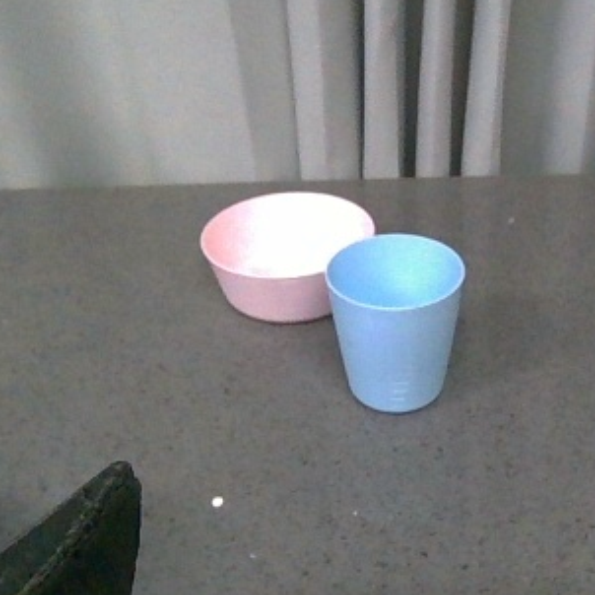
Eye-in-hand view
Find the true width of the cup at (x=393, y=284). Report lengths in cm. 6.3 cm
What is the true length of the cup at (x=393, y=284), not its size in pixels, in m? 0.103 m
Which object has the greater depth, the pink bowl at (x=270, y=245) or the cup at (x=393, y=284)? the pink bowl
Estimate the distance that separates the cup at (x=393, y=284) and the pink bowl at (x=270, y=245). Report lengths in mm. 151 mm
